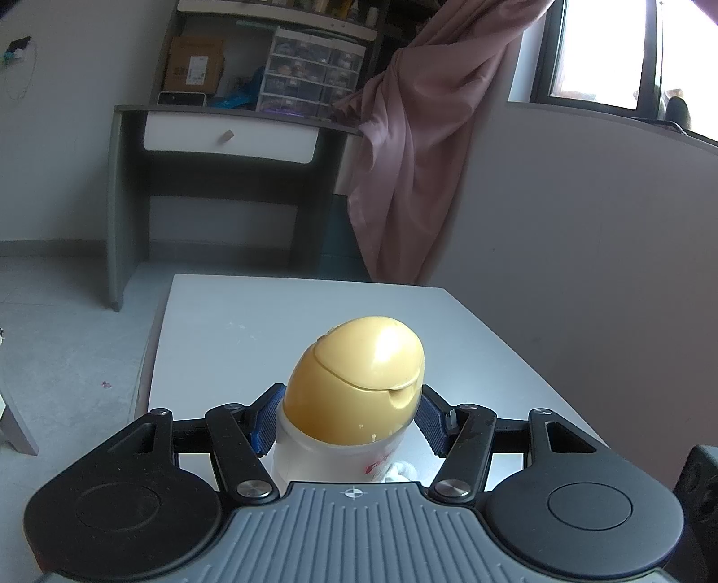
Could a parallel gripper set to 29 mm close around the rounded yellow cap?
Answer:
no
Can you see whether the rounded yellow cap or the white drawer at (168, 130) is farther from the camera?
Answer:
the white drawer
Can you estimate how far the white drawer at (168, 130) is from the rounded yellow cap at (355, 385)?
Answer:
1055 mm
